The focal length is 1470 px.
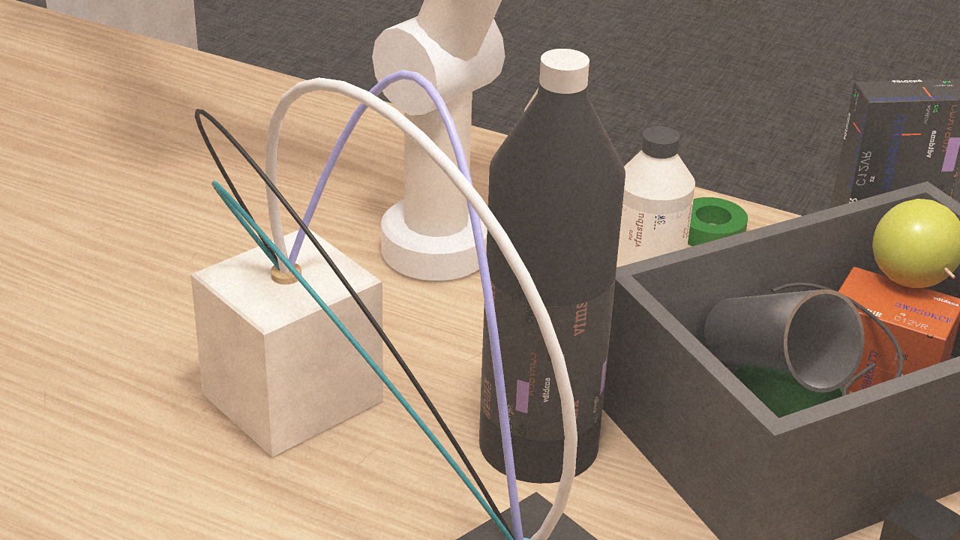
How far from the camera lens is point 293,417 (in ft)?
3.458

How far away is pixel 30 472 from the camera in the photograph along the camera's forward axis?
1.040 meters

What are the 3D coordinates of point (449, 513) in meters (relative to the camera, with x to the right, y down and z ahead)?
(-0.021, 0.168, 1.018)

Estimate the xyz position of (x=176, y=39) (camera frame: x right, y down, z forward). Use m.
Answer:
(-0.562, -0.427, 2.725)

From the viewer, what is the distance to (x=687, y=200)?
1.198m

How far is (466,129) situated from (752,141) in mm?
1814

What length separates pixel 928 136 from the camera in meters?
1.191

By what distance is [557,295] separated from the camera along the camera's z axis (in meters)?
0.954

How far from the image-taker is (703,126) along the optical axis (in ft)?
9.733

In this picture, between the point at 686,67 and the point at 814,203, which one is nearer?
the point at 814,203

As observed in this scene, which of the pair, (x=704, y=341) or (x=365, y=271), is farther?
(x=704, y=341)

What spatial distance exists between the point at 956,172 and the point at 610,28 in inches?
85.68

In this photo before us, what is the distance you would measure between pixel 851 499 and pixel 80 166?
784 millimetres

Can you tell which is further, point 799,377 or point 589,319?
point 799,377

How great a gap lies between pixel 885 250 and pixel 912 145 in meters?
0.146

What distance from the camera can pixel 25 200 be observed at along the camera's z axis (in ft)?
4.385

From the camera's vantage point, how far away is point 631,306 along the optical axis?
1.037 m
